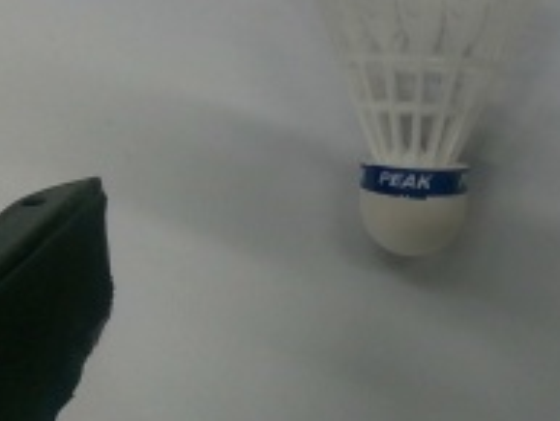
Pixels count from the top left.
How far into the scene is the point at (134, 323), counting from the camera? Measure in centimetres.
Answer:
about 17.8 cm
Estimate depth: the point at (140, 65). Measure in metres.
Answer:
about 0.184 m
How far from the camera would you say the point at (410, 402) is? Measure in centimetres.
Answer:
about 16.4 cm
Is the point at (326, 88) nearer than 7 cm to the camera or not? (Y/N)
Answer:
N
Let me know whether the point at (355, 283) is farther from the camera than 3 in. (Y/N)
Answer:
Y
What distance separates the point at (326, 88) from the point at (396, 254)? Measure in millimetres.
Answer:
about 50 mm
